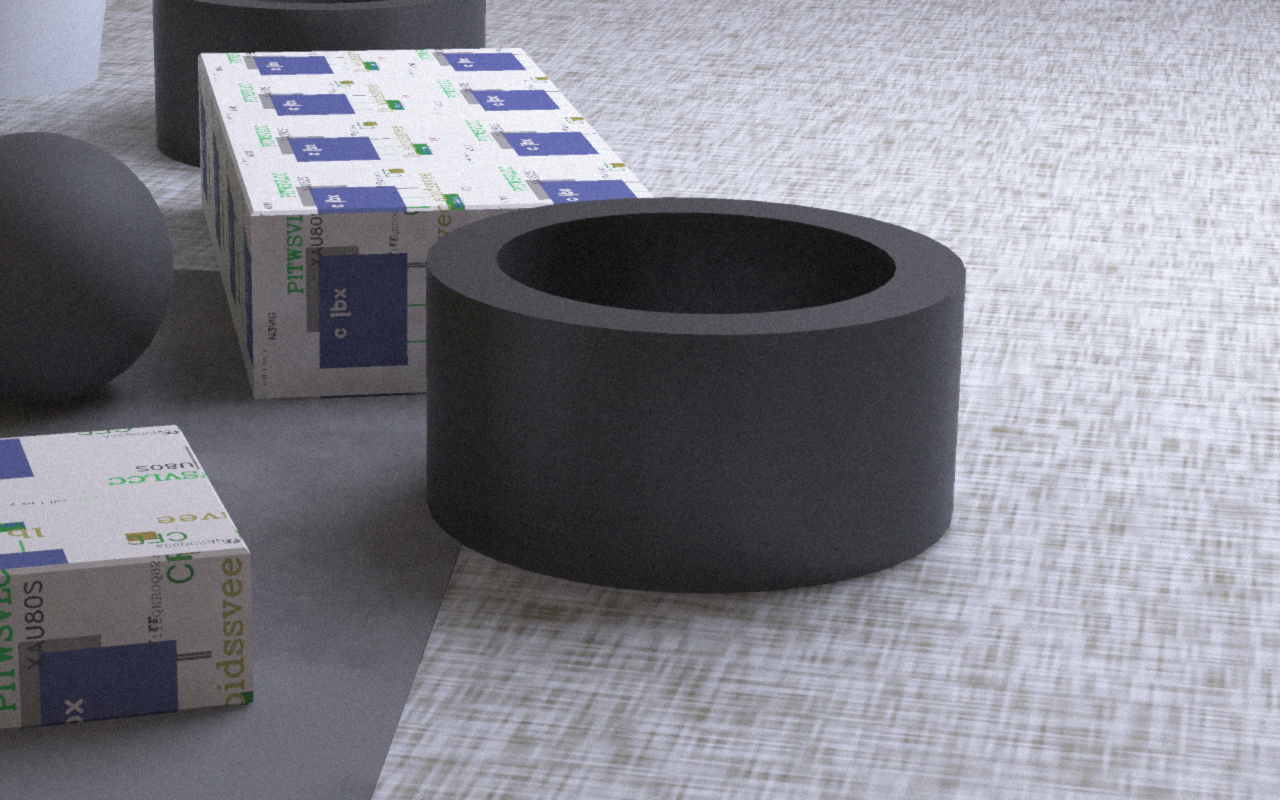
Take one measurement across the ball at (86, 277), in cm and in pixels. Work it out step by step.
Actual size: about 5.2 cm
Edges: (86, 392), (87, 142)
Size in pixels = sqrt((87 - 86)^2 + (392 - 142)^2) = 250 px
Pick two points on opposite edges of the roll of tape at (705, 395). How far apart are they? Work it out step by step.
Actual size: about 9.9 cm
Edges: (426, 389), (958, 401)
Size in pixels = sqrt((958 - 426)^2 + (401 - 389)^2) = 532 px
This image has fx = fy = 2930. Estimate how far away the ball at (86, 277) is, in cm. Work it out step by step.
Distance from the camera = focal length * actual size / size in pixels = 2930 * 5.2 / 250 = 60.9 cm
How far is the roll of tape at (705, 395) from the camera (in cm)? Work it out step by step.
Distance from the camera = focal length * actual size / size in pixels = 2930 * 9.9 / 532 = 54.5 cm
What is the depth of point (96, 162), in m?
0.605
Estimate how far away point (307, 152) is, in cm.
66.7
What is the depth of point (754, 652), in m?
0.499
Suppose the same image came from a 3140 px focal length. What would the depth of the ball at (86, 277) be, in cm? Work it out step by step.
Distance from the camera = focal length * actual size / size in pixels = 3140 * 5.2 / 250 = 65.3 cm
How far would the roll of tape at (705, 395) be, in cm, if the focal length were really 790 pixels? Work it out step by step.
Distance from the camera = focal length * actual size / size in pixels = 790 * 9.9 / 532 = 14.7 cm
